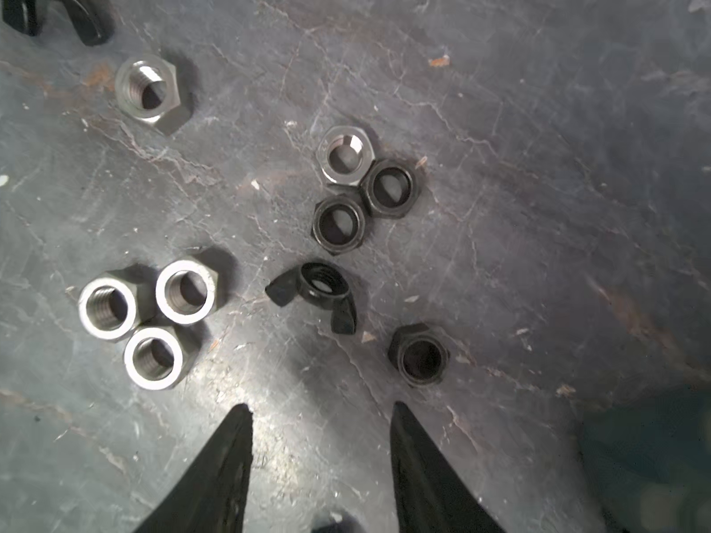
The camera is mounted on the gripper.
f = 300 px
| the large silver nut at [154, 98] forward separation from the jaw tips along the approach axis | 3 in. |
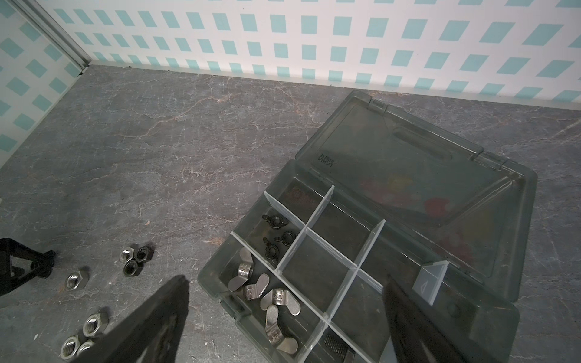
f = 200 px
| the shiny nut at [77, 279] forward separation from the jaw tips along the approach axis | 6 in. |
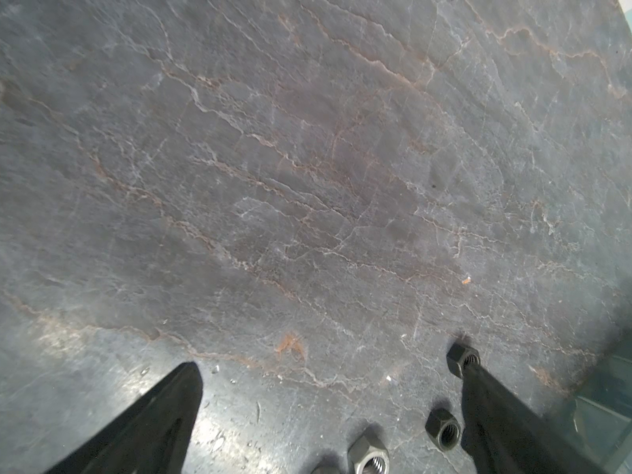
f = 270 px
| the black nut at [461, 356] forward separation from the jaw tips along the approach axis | 3 in. |
